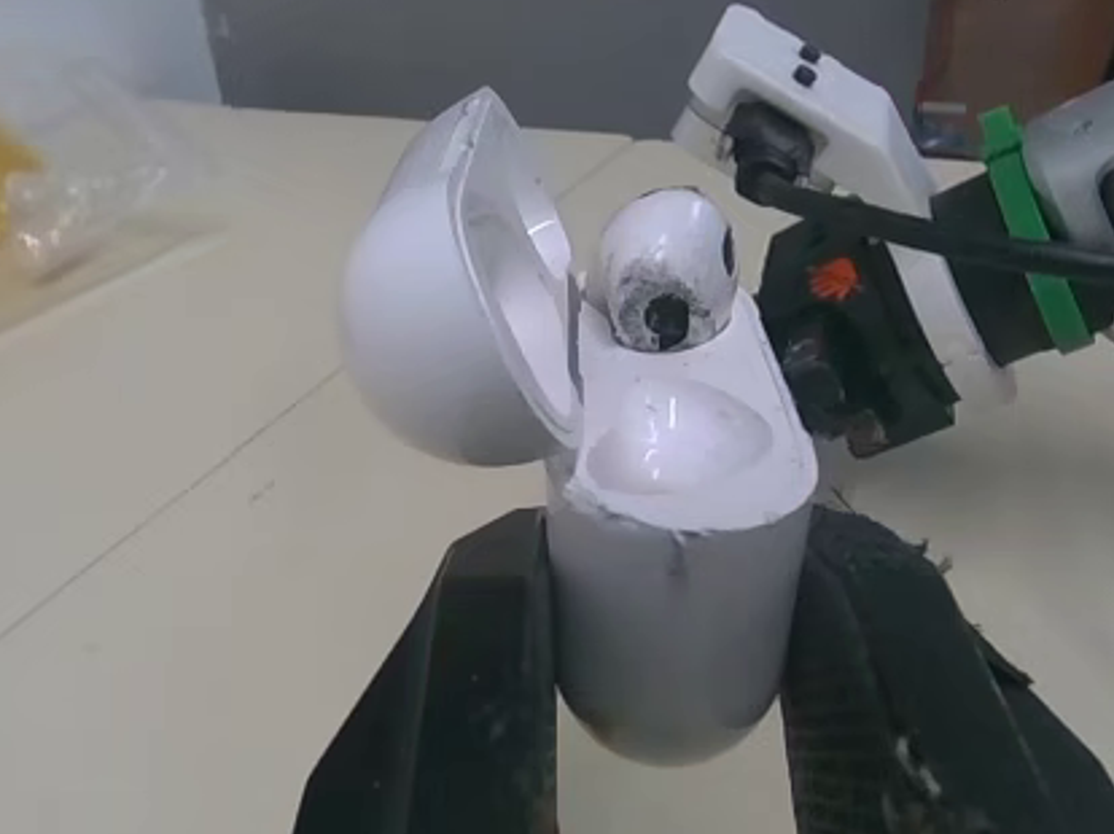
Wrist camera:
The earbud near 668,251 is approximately 0.5 inches in width.
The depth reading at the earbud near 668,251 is 3.4 inches.
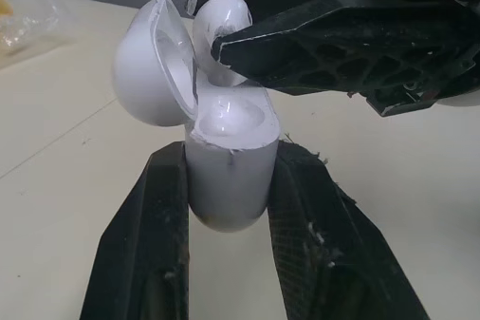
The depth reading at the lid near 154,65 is 2.9 inches.
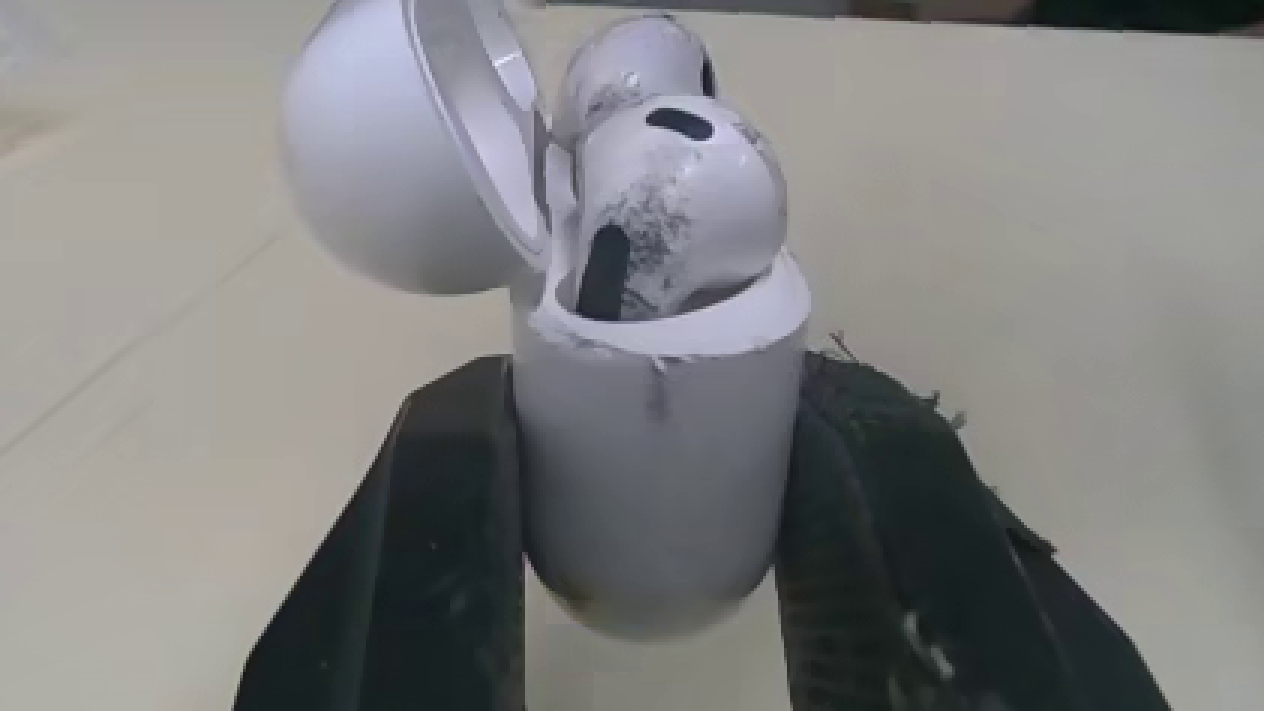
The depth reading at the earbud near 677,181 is 2.9 inches.
